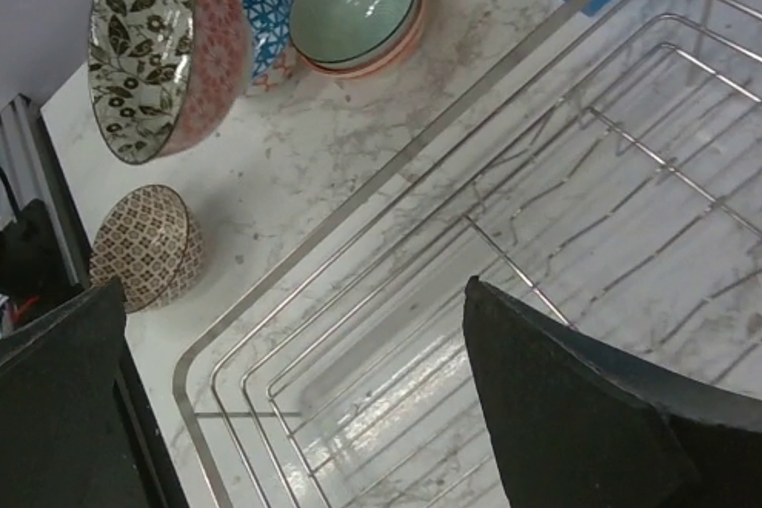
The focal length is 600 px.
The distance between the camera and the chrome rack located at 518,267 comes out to 409mm.
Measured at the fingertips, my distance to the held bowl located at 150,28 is 223mm.
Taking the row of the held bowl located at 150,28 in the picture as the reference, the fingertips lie below it.
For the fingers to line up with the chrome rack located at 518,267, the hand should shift 151mm right.
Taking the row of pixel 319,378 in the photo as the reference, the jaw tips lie above it.
